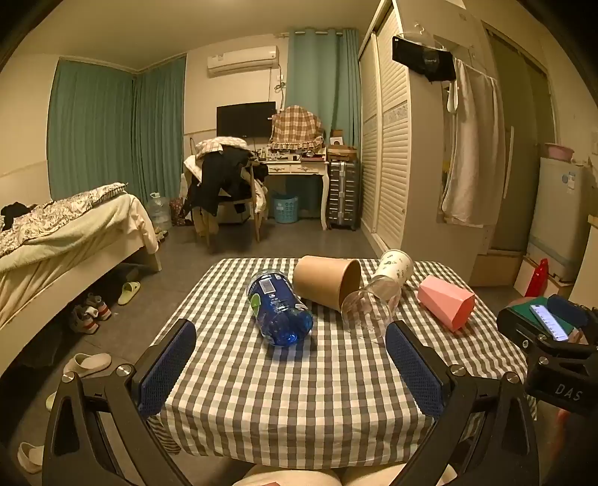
Would it be false to say the wardrobe @ column 392, row 131 is to the left of the blue cup @ column 279, row 308 from the camera's view?
Answer: yes
After the wrist spins the camera 360 degrees about its viewing axis, where does the white floral cup @ column 396, row 267 appear, right or left?
Answer: right
If the blue cup @ column 279, row 308 tows the pink faceted cup @ column 447, row 303 behind it, which way is the pair heading in the image, left or right?
Answer: left
A hand reaching in from which edge of the photo is less likely to knock the pink faceted cup @ column 447, row 303, left or right?
Answer: left
To focus on the wardrobe @ column 392, row 131 instead of the pink faceted cup @ column 447, row 303, should a photographer set the lens farther or nearer?
Answer: farther
